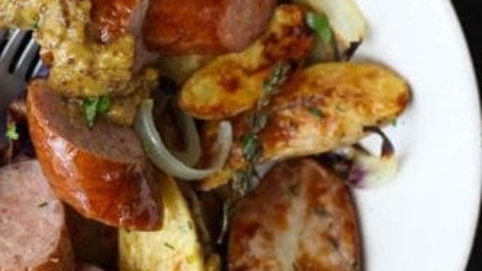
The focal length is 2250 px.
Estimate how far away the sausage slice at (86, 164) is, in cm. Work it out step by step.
Endpoints: (34, 81), (159, 226)
Real size ≈ 5.5 cm
Size in pixels = √((159 − 34)² + (226 − 81)²) = 191 px
Depth = focal length × real size ÷ size in pixels = 2250 × 5.5 ÷ 191 = 64.8 cm
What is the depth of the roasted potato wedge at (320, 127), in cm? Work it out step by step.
Endpoints: (209, 186), (407, 82)
Real size ≈ 6.7 cm
Size in pixels = √((407 − 209)² + (186 − 82)²) = 224 px
Depth = focal length × real size ÷ size in pixels = 2250 × 6.7 ÷ 224 = 67.3 cm
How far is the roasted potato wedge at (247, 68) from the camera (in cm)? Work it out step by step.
Endpoints: (182, 111), (307, 15)
Real size ≈ 4.7 cm
Size in pixels = √((307 − 182)² + (111 − 15)²) = 158 px
Depth = focal length × real size ÷ size in pixels = 2250 × 4.7 ÷ 158 = 66.9 cm
